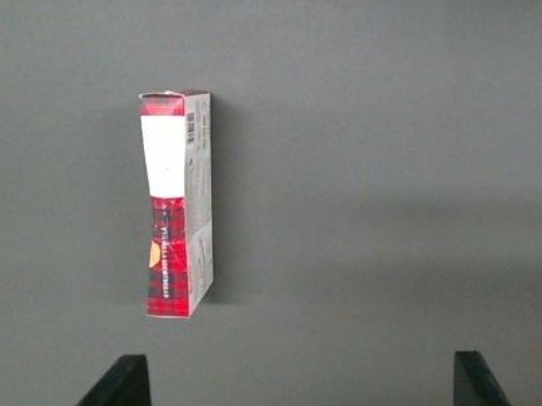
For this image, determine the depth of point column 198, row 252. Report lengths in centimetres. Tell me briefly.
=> The camera is 50.1 centimetres from point column 198, row 252.
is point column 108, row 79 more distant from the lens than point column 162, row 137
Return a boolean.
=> True
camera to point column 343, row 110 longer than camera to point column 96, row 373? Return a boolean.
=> False
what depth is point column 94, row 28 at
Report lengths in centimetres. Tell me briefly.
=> Maybe 52.1 centimetres.
